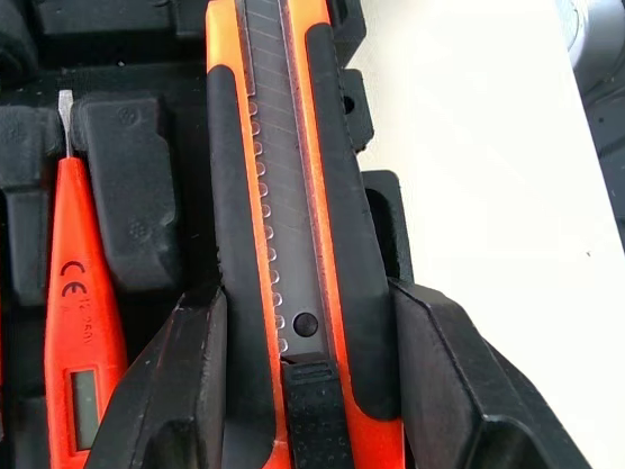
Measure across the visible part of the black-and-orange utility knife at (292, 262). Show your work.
Real span ~ 3.5 cm
Edges: (220, 265), (381, 260)
Apparent span = sqrt((381 - 220)**2 + (265 - 260)**2) = 161 px
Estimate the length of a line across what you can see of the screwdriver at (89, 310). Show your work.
Real span ~ 1.4 cm
Edges: (47, 310), (117, 310)
Apparent span = 117 - 47 = 70 px
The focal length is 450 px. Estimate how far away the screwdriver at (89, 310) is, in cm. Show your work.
Depth = focal length * real span / apparent span = 450 * 1.4 / 70 = 9.0 cm
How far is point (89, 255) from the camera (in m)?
0.10
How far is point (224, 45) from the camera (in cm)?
10.9
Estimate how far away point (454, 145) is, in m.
0.14
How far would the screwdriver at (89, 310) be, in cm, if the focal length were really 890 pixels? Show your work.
Depth = focal length * real span / apparent span = 890 * 1.4 / 70 = 17.8 cm
